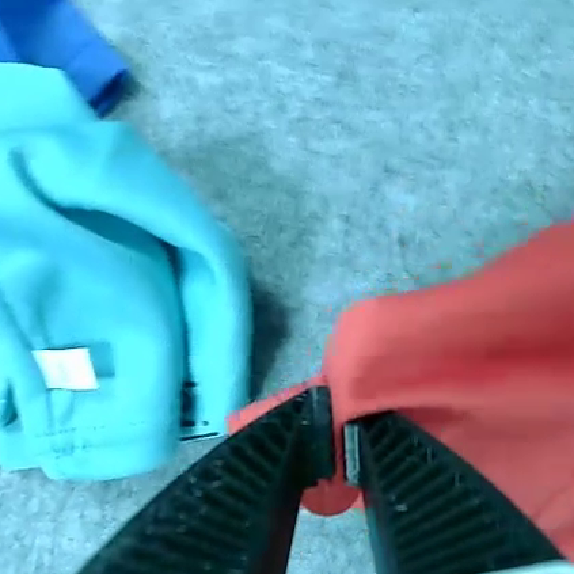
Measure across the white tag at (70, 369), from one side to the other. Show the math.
Actual size ≈ 1.6 cm
Edges: (42, 371), (92, 368)
Apparent size = √((92 - 42)² + (371 - 368)²) = 50 px
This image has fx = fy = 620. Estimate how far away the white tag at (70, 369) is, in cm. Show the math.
Distance = focal length × actual size / apparent size = 620 × 1.6 / 50 = 19.8 cm
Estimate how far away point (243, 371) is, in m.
0.21
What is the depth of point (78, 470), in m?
0.21
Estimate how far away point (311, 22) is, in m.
0.25
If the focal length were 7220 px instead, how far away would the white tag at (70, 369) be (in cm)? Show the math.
Distance = focal length × actual size / apparent size = 7220 × 1.6 / 50 = 231.0 cm
